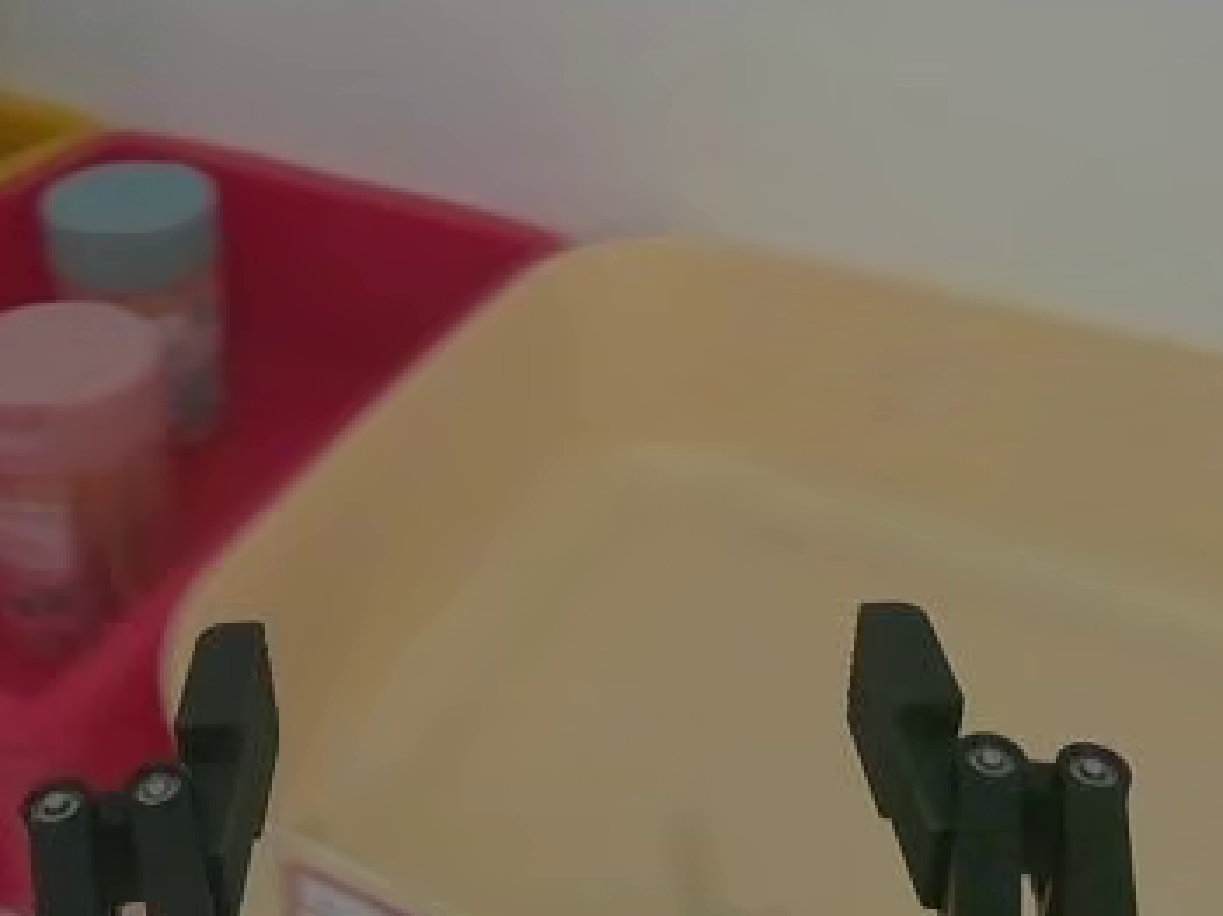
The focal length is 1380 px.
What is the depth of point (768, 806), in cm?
32.5
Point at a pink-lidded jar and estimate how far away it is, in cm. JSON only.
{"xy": [57, 384], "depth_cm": 31.2}
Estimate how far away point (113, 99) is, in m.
0.489
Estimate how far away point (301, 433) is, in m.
0.439
